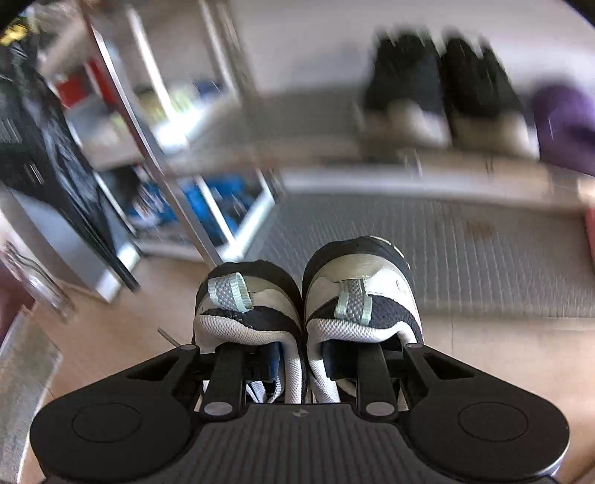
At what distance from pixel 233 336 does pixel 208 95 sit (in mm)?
479

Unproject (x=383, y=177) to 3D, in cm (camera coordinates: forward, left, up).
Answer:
(54.5, -17.6, 18.0)

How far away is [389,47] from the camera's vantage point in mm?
196

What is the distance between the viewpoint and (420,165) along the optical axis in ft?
0.64

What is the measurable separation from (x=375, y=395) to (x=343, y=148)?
0.661 ft

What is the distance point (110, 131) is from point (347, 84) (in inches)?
15.73

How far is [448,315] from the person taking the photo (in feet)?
1.19

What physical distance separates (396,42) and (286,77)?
0.954 feet

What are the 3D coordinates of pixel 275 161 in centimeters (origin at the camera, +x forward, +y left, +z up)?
(23.1, 2.1, 9.0)

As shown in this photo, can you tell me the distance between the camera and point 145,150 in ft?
1.00

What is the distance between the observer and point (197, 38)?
362 millimetres

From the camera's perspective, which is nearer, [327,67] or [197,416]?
[197,416]

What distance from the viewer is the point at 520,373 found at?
30.6 centimetres

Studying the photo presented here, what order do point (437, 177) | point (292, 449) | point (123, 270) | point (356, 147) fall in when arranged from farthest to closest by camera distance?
point (123, 270) → point (437, 177) → point (356, 147) → point (292, 449)

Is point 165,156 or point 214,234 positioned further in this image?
point 214,234

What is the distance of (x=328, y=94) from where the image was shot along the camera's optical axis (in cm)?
33.8

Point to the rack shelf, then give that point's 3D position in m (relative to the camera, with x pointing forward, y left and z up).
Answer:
(465,238), at (0.441, -0.303, 0.045)

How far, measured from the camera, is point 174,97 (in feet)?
1.19
